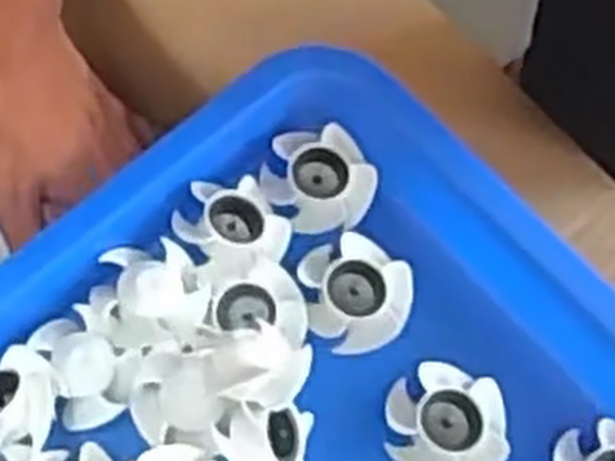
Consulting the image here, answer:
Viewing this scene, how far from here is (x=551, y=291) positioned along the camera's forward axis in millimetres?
457

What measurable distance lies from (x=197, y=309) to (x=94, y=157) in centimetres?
7.7

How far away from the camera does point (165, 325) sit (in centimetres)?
42.5

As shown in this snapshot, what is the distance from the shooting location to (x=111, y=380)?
42.3cm

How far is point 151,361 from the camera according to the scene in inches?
16.59

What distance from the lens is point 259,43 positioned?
1.714ft

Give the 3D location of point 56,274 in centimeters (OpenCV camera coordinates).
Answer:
(-9.6, 1.7, 42.9)

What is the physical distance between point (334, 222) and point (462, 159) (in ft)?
0.186

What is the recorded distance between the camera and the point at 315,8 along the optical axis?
0.544 m

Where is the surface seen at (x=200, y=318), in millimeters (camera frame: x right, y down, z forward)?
(-40, 33, 430)

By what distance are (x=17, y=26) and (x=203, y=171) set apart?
96mm

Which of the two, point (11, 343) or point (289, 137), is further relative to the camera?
point (289, 137)

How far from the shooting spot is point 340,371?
45.4cm

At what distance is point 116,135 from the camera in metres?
0.469

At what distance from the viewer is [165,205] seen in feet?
1.478

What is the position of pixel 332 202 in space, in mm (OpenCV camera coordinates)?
(10, -11, 460)

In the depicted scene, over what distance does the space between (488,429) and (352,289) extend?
2.79 inches

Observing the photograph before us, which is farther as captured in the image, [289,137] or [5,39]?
[289,137]

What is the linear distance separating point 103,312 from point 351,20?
0.205 metres

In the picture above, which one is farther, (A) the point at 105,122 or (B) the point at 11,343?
(A) the point at 105,122

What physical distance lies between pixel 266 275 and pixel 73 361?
0.267 ft
